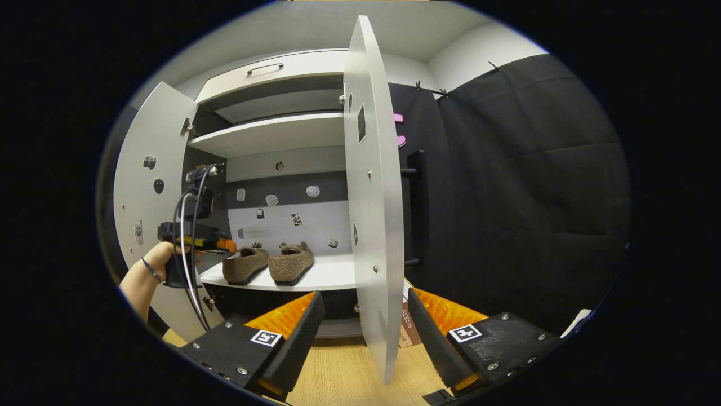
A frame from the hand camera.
**Are the camera and the surface at [218, 179] separated by more than 200 mm?**
Yes

**Check whether the distance from the camera to the brown box at [406, 327] exceeds 940 mm.**
No

**For this image, determine the depth of the surface at [267, 190]. Answer in a sentence.**
Its depth is about 646 mm.

**From this vantage point, how far off is the surface at [348, 106]? Answer in a sentence.**
I'd say 287 mm.

**Estimate the distance between the camera and the surface at [299, 190]. Answer in a sentence.**
It's roughly 667 mm from the lens.

**The surface at [348, 271] is less than 200 mm from camera, true?**
No

**does the surface at [328, 224] exceed 300 mm in distance from the camera**
Yes

